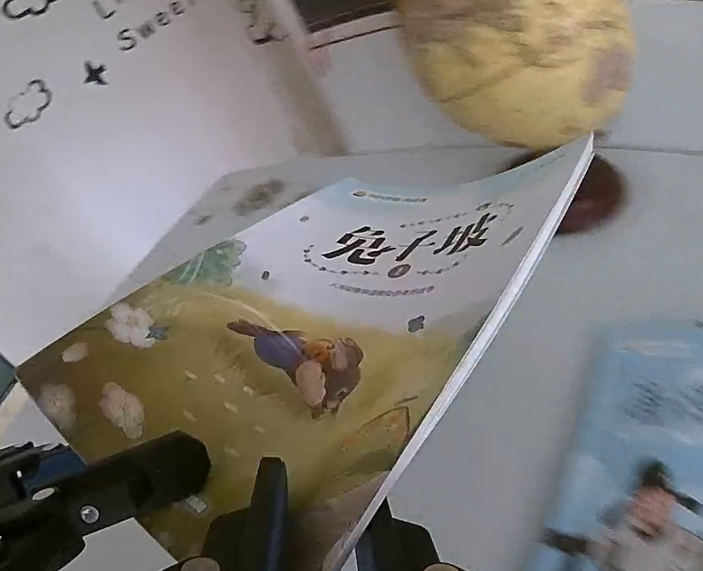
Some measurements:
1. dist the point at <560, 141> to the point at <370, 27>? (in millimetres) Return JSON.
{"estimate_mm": 292}
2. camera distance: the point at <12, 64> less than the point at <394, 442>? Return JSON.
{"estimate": false}
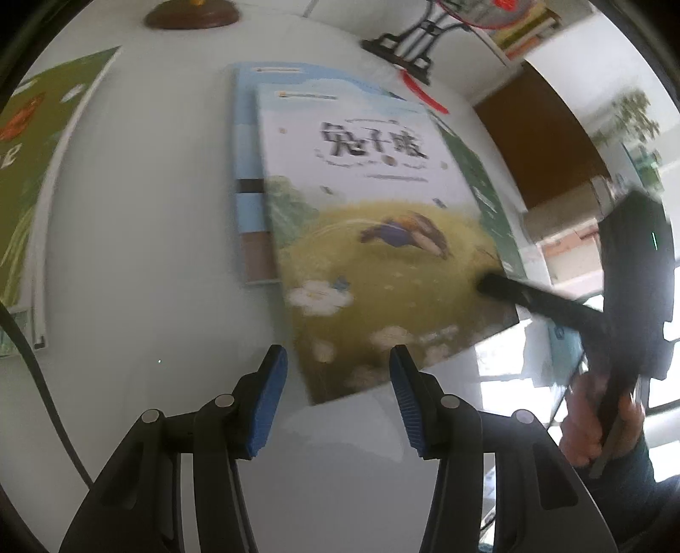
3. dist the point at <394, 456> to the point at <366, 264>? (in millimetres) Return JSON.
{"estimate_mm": 127}
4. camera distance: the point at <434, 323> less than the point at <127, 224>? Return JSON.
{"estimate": false}
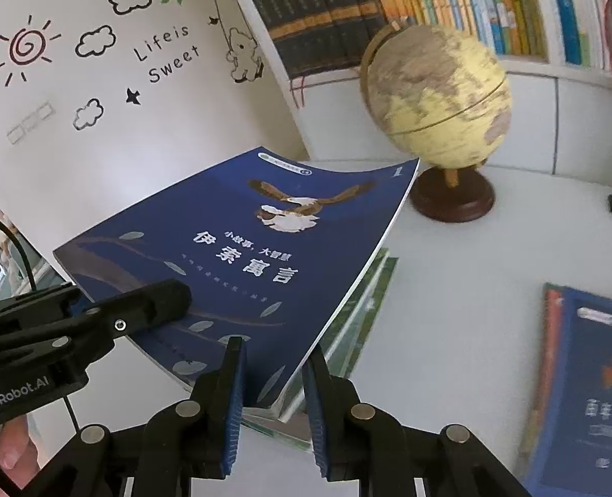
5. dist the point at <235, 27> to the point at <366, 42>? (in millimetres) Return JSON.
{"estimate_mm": 1854}
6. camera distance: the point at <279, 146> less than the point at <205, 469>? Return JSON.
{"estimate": false}
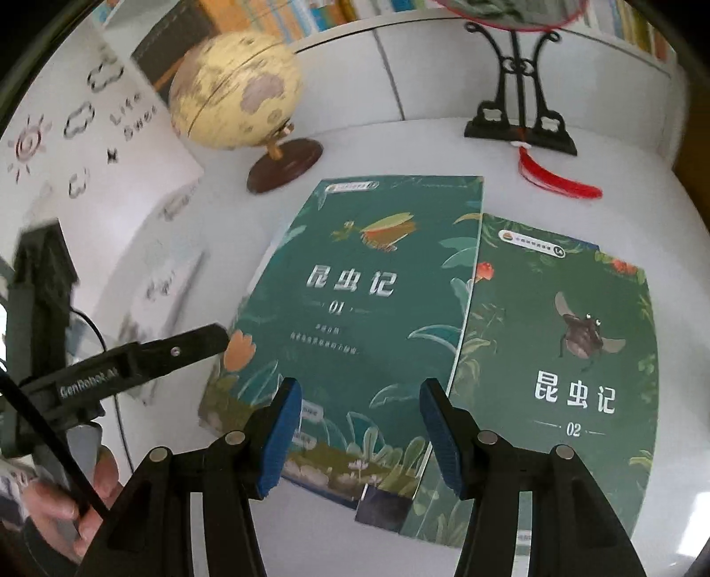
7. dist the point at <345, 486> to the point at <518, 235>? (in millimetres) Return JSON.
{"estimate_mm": 204}
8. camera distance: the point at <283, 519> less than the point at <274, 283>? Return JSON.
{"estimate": true}
